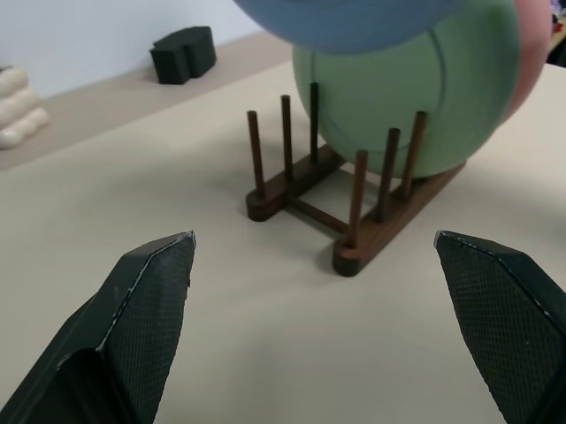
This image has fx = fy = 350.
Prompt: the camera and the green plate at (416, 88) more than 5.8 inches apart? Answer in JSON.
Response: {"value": true}

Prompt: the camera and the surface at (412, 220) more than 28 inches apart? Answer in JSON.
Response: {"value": false}

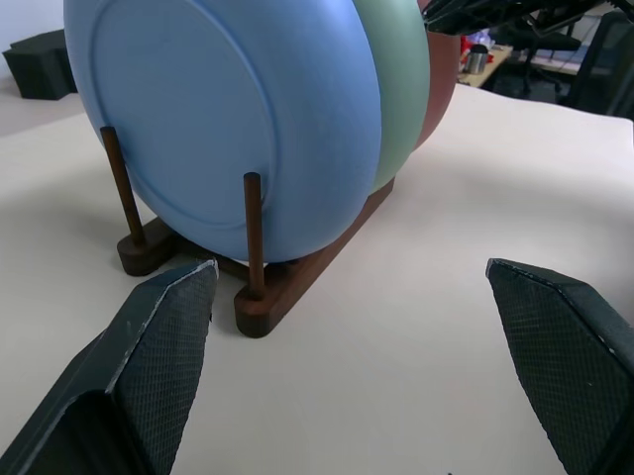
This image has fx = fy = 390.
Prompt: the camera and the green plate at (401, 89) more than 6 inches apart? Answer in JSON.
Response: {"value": true}

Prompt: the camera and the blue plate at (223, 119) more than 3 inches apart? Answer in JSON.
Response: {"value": true}

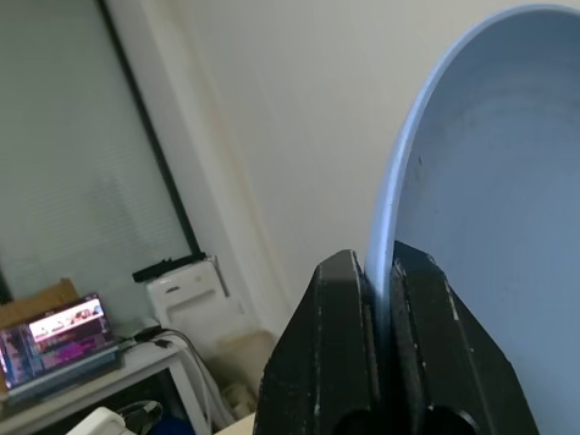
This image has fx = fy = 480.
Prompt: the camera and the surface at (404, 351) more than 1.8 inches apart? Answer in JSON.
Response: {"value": true}

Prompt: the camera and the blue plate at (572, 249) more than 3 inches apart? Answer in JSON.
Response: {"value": true}

